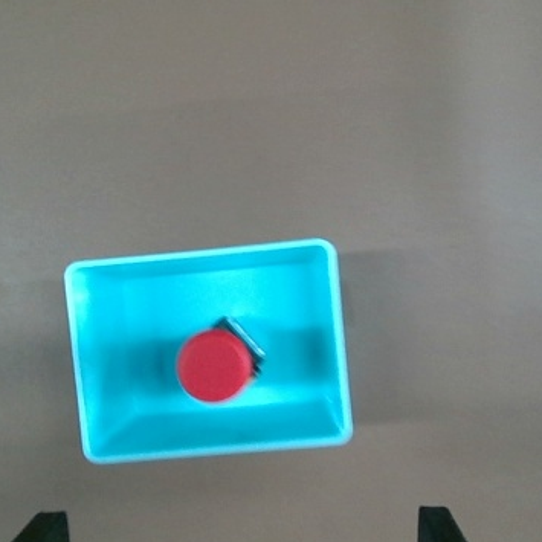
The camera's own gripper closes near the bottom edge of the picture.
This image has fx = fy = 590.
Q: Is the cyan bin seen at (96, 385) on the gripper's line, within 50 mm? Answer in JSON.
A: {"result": false}
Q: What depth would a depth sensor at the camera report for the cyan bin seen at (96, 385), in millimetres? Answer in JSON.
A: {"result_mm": 333}
